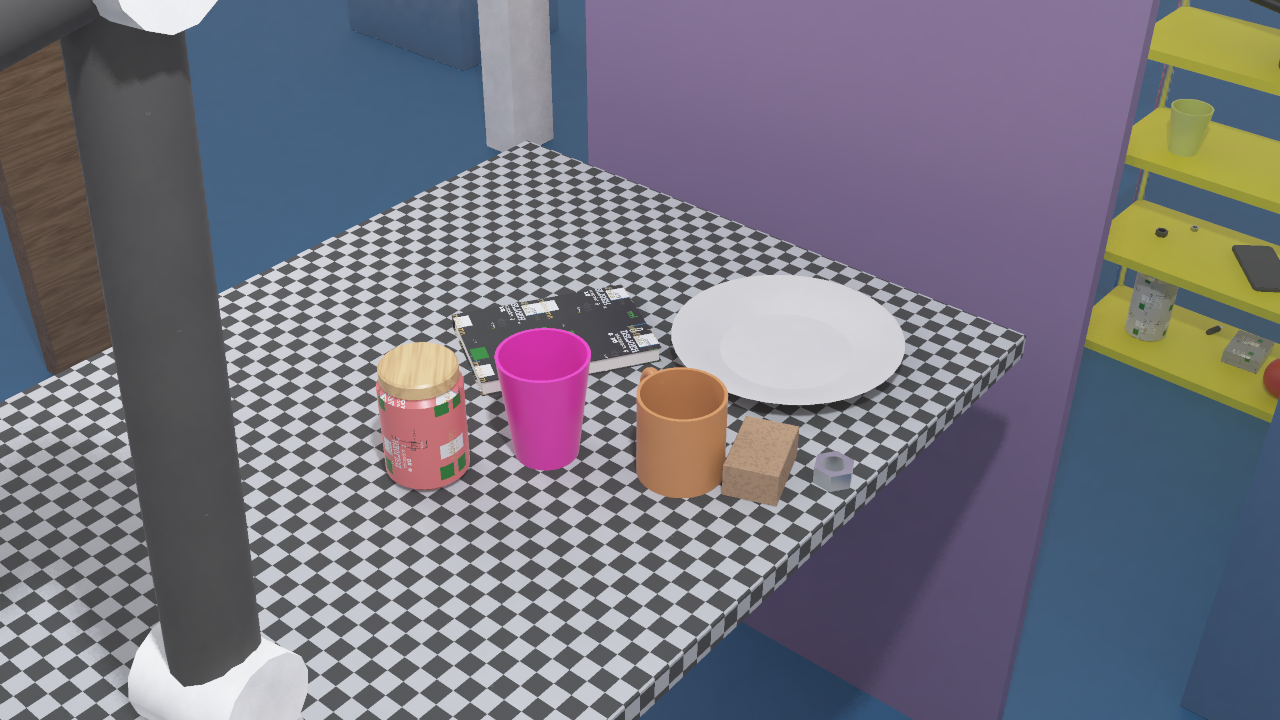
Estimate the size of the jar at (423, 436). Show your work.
Real size ≈ 12.5 cm
Edge pixels: (416, 342), (428, 489)
Size in the image = √((428 - 416)² + (489 - 342)²) = 147 px
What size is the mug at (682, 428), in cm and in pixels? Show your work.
Real size ≈ 11.3 cm
Edge pixels: (682, 367), (682, 497)
Size in the image = 497 - 367 = 130 px
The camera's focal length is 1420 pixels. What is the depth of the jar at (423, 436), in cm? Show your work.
Distance from the camera = focal length · real size / size in the image = 1420 · 12.5 / 147 = 120.7 cm
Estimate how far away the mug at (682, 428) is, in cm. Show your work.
Distance from the camera = focal length · real size / size in the image = 1420 · 11.3 / 130 = 123.4 cm
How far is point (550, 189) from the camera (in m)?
1.67
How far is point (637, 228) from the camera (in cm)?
159.3
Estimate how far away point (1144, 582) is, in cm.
221.5
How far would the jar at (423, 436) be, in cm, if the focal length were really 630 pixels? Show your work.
Distance from the camera = focal length · real size / size in the image = 630 · 12.5 / 147 = 53.6 cm
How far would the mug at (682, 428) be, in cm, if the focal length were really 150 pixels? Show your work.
Distance from the camera = focal length · real size / size in the image = 150 · 11.3 / 130 = 13.0 cm
